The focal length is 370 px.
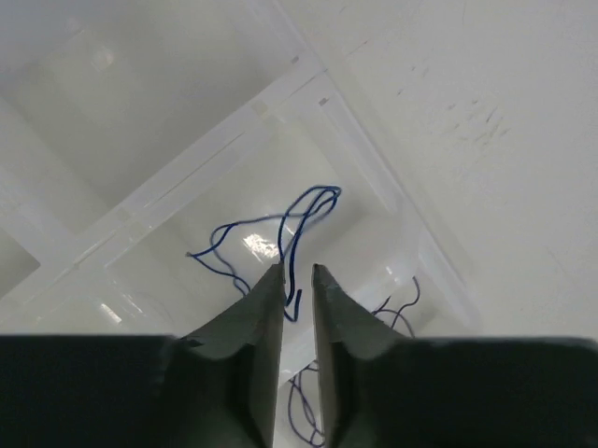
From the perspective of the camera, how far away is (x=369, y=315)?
0.09 meters

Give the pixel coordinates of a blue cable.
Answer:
(304, 208)

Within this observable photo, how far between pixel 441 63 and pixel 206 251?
235 mm

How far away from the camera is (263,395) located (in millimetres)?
72

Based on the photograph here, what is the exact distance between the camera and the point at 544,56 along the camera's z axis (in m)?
0.31

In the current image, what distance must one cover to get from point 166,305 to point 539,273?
0.34 metres

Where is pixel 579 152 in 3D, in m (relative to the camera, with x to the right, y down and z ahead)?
(0.256, -0.071, 0.334)

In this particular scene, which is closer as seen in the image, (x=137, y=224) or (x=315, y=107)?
(x=137, y=224)

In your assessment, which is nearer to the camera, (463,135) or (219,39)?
(219,39)

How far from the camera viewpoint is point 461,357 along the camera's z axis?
0.03 m

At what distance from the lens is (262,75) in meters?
0.25

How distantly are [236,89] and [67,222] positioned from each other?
0.14m

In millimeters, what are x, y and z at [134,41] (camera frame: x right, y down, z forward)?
(-109, -122, 235)

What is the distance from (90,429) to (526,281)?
0.40m

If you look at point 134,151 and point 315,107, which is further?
point 134,151

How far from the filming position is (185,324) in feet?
0.91

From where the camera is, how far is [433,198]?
309mm

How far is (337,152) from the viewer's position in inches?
9.86
